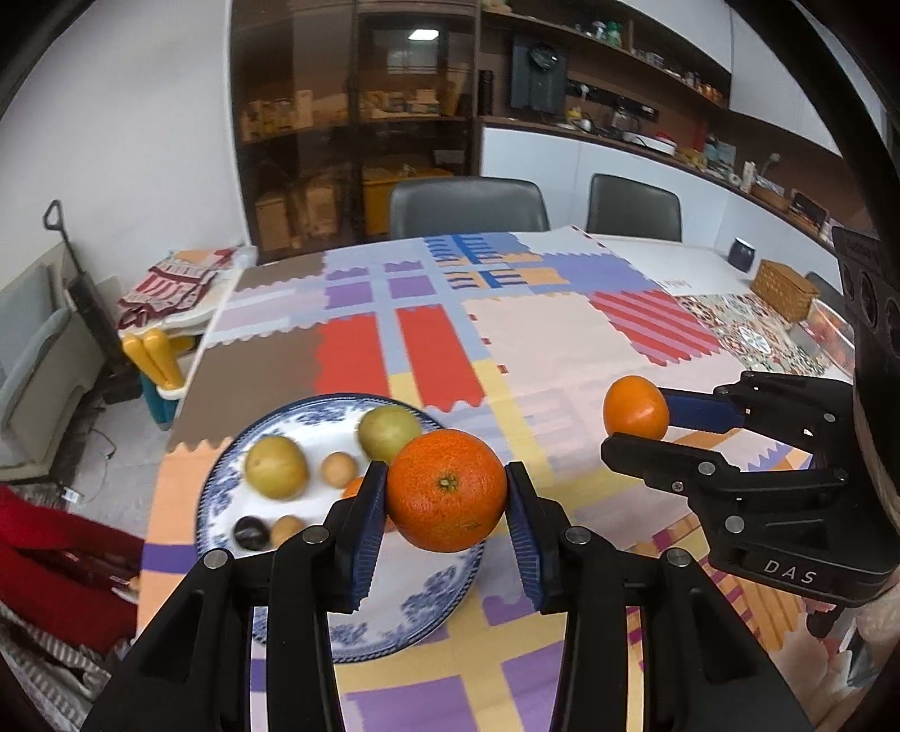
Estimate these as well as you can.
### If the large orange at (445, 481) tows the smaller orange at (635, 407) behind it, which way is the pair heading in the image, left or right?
left

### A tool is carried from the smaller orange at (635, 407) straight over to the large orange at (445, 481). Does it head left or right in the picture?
left

